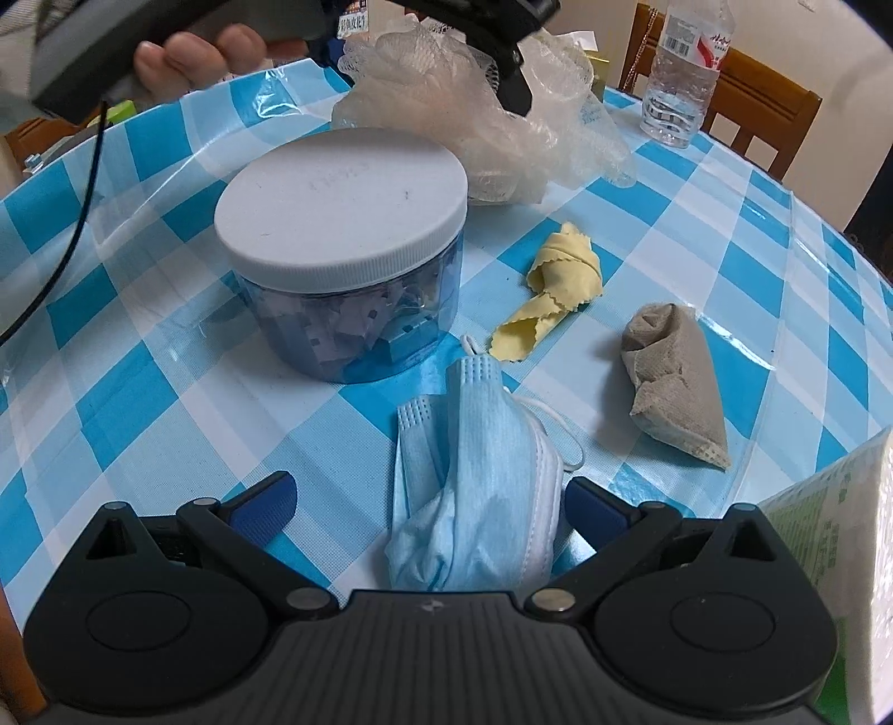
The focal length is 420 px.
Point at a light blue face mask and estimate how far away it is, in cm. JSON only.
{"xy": [479, 469], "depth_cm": 12.9}
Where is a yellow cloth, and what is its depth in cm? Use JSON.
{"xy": [565, 272], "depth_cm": 18.3}
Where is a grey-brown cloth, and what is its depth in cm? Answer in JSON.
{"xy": [677, 406], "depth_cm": 14.2}
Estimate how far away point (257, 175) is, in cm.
14.2
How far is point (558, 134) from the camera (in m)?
0.166
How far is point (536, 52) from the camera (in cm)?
14.6
